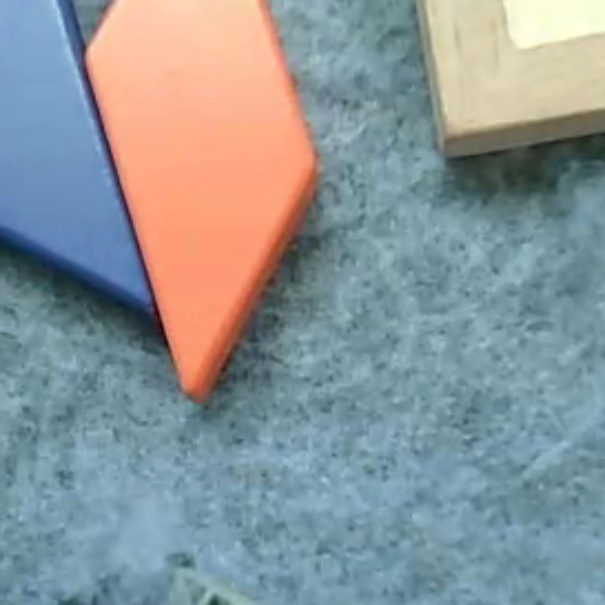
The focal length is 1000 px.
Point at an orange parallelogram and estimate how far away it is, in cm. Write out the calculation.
Position in the image: (196, 96)
Opposite edges: (118, 173), (303, 119)
Size in pixels = sqrt((303 - 118)^2 + (173 - 119)^2) = 193 px
Actual size ≈ 2.5 cm
Depth = focal length * actual size / size in pixels = 1000 * 2.5 / 193 = 13.0 cm
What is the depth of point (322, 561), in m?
0.135
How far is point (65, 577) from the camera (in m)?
0.141
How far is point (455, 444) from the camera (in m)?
0.134
